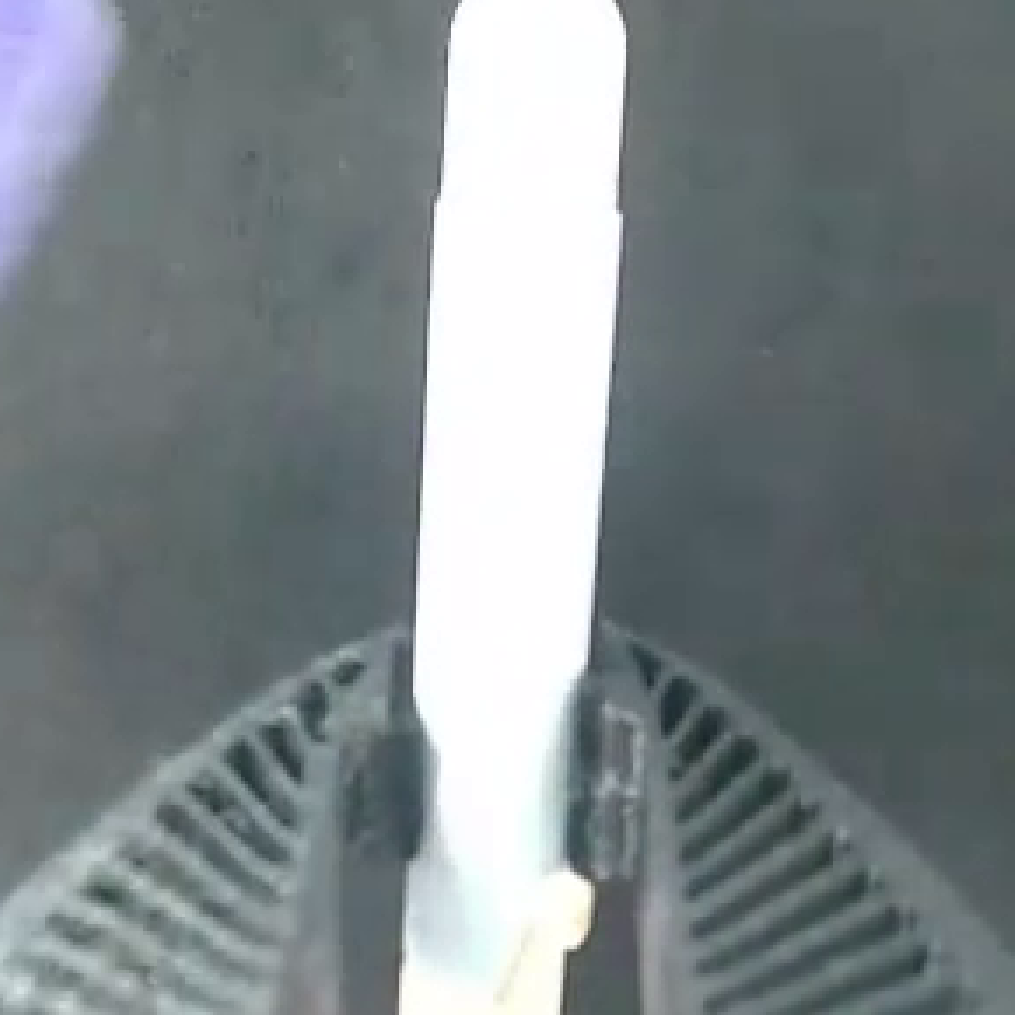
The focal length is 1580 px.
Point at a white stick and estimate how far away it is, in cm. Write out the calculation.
Position in the image: (540, 50)
Edges: (414, 632), (589, 640)
Apparent span = √((589 - 414)² + (640 - 632)²) = 175 px
Physical span ≈ 1.5 cm
Distance = focal length · physical span / apparent span = 1580 · 1.5 / 175 = 13.5 cm
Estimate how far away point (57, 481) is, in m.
0.311
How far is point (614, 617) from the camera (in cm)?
28.9
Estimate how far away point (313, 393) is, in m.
0.303
